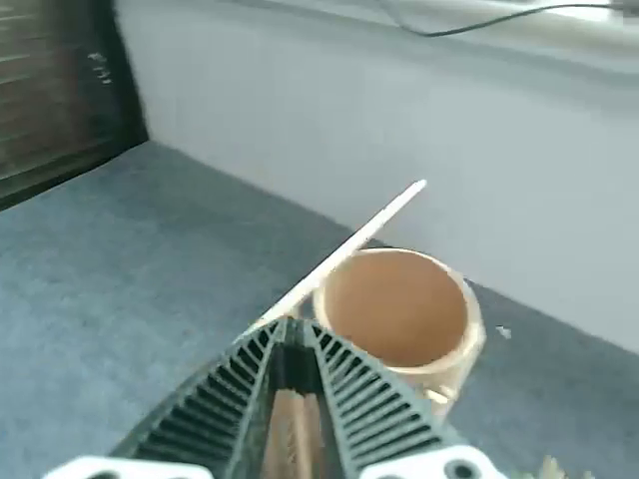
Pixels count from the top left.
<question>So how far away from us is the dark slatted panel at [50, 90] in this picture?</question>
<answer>61.2 cm</answer>
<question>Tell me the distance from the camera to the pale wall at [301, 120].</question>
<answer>51.2 cm</answer>
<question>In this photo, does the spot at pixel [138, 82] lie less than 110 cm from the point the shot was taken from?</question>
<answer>yep</answer>
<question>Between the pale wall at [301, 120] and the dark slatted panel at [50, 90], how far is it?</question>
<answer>36.7 cm</answer>
